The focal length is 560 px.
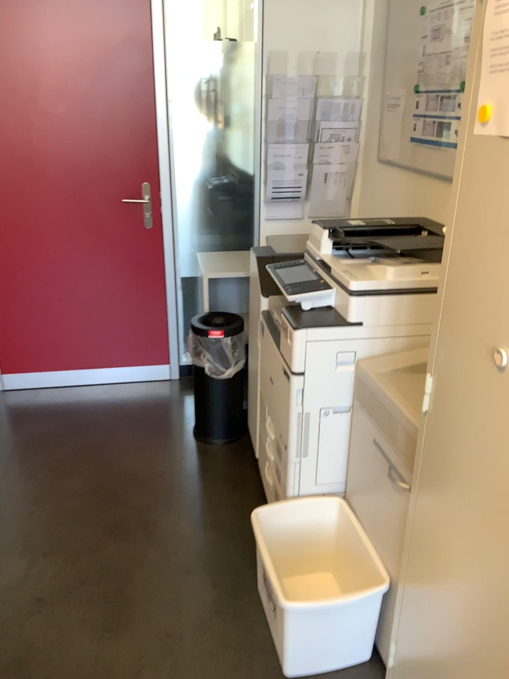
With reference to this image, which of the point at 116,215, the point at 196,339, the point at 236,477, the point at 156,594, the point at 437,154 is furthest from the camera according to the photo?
the point at 116,215

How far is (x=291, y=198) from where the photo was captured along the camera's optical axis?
10.0 ft

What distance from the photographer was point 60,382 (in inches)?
129

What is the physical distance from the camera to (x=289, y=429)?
183cm

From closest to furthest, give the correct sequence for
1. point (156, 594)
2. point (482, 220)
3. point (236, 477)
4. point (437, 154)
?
point (482, 220)
point (156, 594)
point (437, 154)
point (236, 477)

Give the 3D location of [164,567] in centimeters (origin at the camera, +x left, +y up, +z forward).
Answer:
(32, -84, 200)

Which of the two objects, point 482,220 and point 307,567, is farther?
point 307,567

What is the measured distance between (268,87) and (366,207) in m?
0.78

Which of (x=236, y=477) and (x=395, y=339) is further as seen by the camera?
(x=236, y=477)

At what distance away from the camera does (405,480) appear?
1410mm

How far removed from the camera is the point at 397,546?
1525mm

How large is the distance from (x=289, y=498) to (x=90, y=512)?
86 cm

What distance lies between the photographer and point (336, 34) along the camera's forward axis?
111 inches

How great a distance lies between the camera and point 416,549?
4.46 ft

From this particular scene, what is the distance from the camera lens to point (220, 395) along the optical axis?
2.65 m

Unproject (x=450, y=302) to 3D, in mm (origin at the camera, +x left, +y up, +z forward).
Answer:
(-387, 58, 1107)

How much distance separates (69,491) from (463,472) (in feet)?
5.94

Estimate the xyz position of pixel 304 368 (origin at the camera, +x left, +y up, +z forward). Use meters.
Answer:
(-0.16, -0.11, 1.74)

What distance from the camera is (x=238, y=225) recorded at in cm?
324

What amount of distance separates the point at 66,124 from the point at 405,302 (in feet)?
6.48

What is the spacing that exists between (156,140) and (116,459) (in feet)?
5.24

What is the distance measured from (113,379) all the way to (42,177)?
119cm
